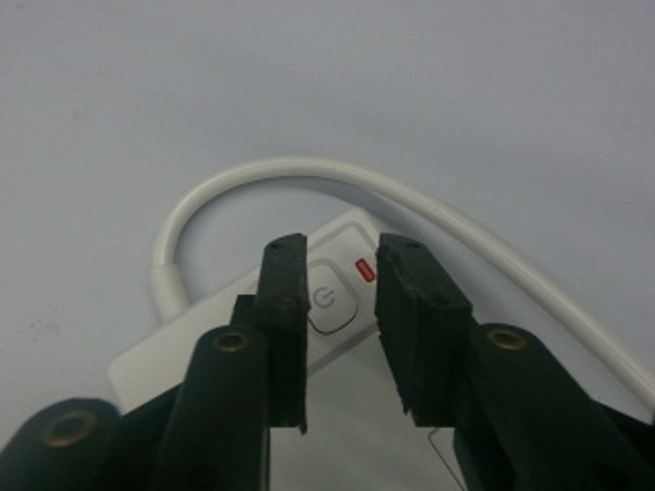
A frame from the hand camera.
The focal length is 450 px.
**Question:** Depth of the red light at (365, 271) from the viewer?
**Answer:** 12.2 centimetres

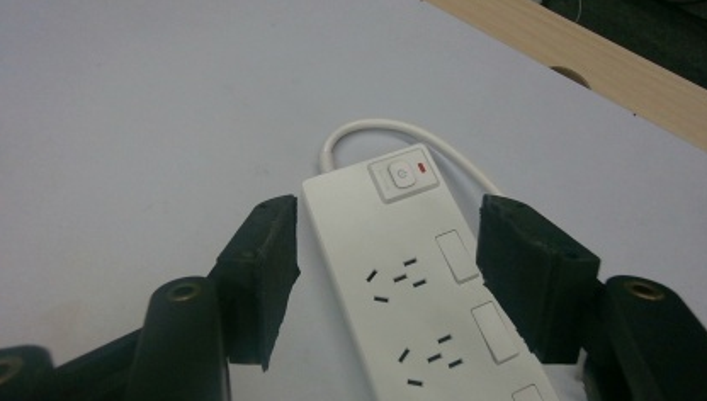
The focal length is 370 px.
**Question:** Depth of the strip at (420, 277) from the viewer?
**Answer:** 20.2 centimetres

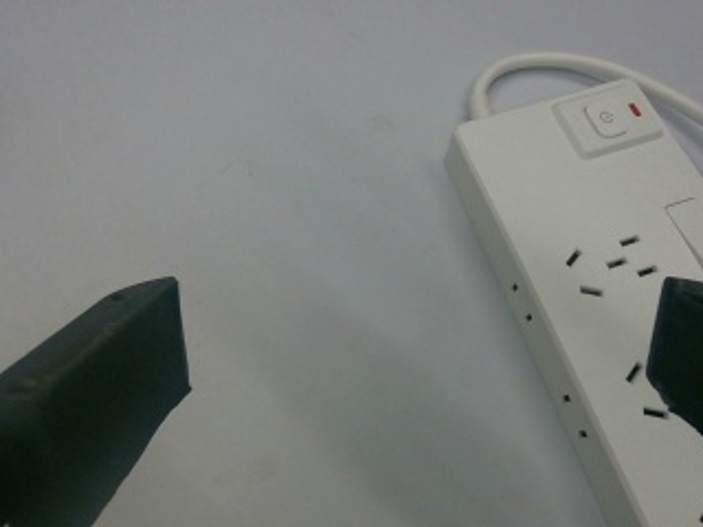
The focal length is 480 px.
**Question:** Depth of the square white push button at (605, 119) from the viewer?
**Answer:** 18.9 centimetres

